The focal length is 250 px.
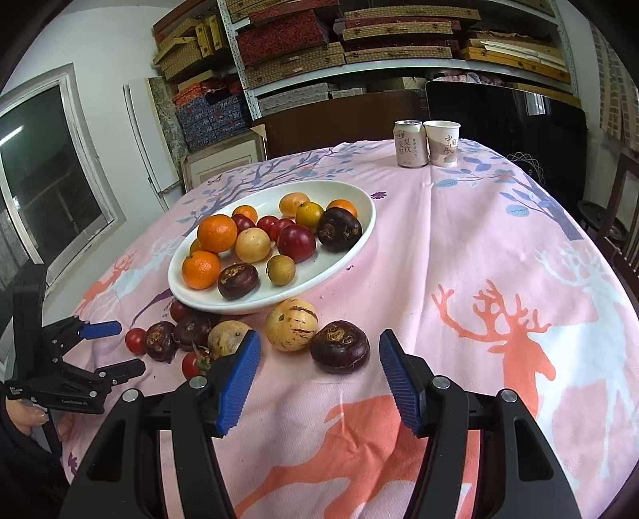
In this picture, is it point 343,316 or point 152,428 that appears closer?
point 152,428

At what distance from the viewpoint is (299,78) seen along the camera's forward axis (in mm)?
962

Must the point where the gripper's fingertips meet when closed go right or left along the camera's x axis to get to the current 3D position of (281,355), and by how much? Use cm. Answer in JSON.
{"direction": "left", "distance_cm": 3.1}

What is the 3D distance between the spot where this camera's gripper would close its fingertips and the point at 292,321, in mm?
40

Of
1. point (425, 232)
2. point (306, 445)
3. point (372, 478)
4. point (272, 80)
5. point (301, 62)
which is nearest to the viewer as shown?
point (372, 478)

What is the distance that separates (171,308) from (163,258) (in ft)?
0.639

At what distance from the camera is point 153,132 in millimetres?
1119

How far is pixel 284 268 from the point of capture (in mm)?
220

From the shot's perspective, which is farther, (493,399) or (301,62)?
(301,62)

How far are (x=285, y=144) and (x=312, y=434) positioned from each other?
1.339 m

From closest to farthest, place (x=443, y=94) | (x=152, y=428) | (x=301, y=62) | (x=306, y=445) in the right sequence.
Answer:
(x=152, y=428)
(x=306, y=445)
(x=443, y=94)
(x=301, y=62)

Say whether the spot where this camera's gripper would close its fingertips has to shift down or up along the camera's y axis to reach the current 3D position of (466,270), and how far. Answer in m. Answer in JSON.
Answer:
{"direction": "up", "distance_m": 0.038}

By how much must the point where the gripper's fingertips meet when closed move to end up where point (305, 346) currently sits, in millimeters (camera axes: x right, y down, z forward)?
(-13, 20, 52)

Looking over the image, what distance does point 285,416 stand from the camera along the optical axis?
139 mm

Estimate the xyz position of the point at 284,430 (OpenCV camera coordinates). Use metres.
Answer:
(-0.023, 0.100, 0.131)

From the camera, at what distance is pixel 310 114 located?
3.530 ft

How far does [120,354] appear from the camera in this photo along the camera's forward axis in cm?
21.1

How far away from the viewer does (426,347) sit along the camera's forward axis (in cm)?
15.5

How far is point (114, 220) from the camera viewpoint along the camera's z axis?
1.042 meters

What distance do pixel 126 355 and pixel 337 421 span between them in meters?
0.252

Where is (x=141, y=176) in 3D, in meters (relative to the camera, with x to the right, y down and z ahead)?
(-1.100, -0.589, 1.131)

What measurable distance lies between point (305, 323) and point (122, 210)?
1487mm

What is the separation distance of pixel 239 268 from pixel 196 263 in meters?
0.052

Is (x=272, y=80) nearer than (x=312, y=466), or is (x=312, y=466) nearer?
(x=312, y=466)

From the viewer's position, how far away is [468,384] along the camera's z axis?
0.403 feet

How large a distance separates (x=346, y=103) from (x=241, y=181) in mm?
811

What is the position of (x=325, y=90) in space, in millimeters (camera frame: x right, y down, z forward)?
(21, -947, 1024)
